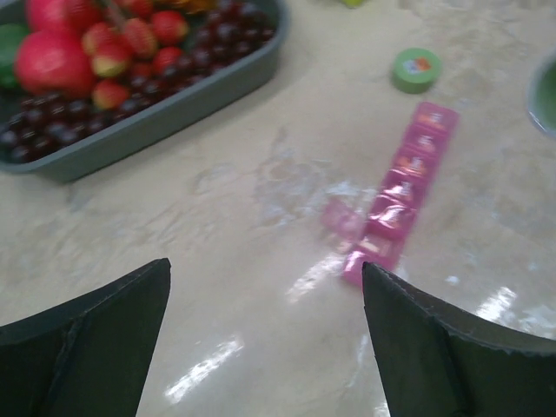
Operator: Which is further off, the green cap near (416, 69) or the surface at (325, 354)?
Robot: The green cap near (416, 69).
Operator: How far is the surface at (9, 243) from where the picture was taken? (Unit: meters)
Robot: 0.360 meters.
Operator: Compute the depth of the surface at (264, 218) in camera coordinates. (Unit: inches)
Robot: 13.4 inches.
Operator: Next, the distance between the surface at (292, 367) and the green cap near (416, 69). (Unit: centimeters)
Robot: 32.7 centimeters.
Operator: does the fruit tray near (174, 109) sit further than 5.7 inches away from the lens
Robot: Yes.
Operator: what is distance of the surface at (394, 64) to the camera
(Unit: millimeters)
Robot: 369 millimeters.
